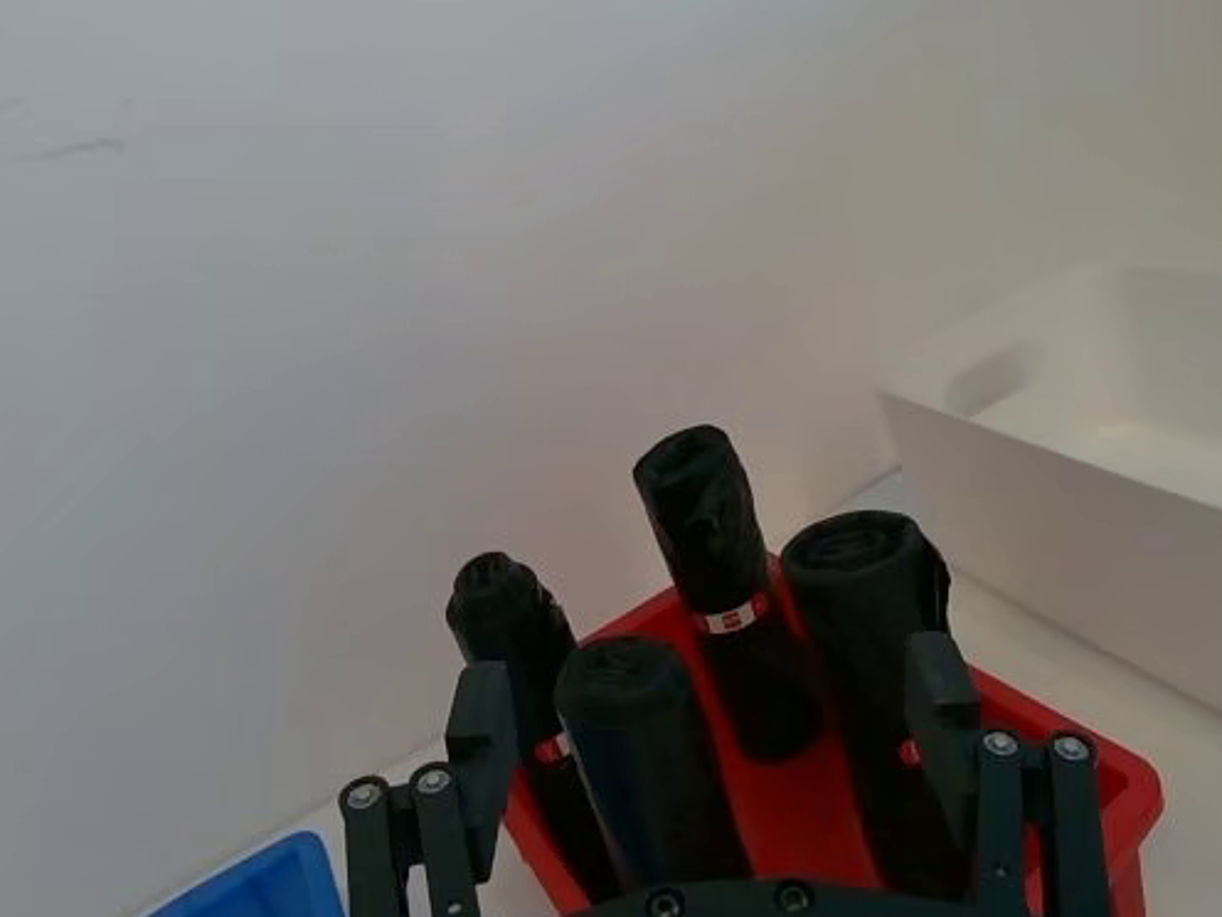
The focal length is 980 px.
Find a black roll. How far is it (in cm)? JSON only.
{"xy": [691, 479], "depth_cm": 38.7}
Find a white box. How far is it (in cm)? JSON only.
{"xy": [1193, 462], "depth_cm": 56.6}
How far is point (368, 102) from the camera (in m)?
0.458
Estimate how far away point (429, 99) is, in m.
0.472
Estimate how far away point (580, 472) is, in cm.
54.9
